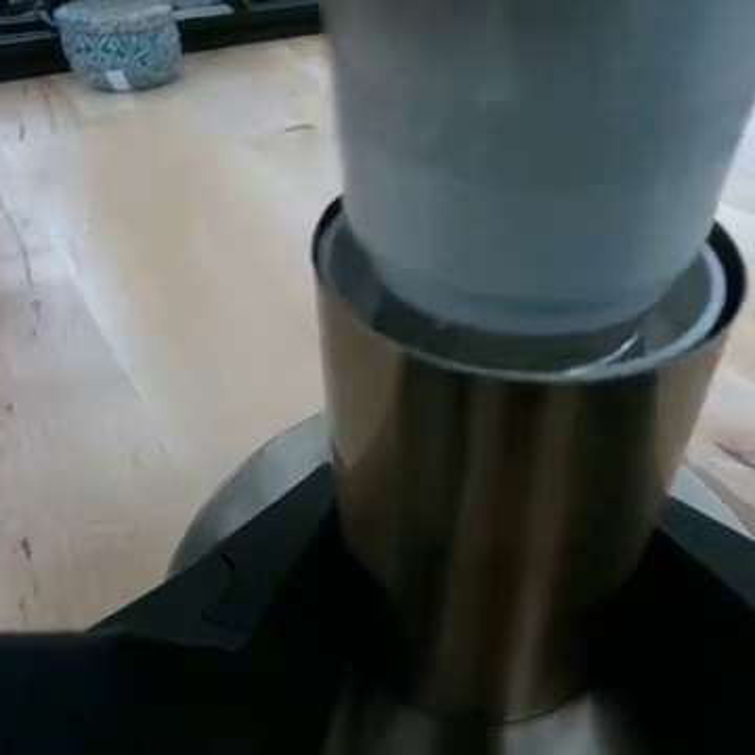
you're the gripper. is the brass-coloured socket near column 523, row 493 less than 21 mm from your fingertips?
No
